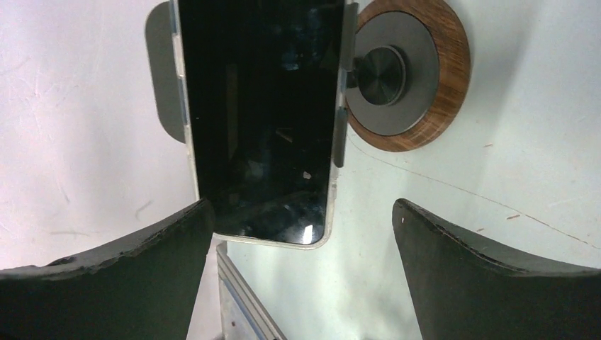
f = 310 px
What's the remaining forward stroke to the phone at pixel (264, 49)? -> 0.040 m or so.
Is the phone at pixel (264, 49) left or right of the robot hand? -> Going by the photo, left.
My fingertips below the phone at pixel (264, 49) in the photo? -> Yes.
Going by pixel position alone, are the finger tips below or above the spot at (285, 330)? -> The finger tips appear above the spot at (285, 330) in the picture.
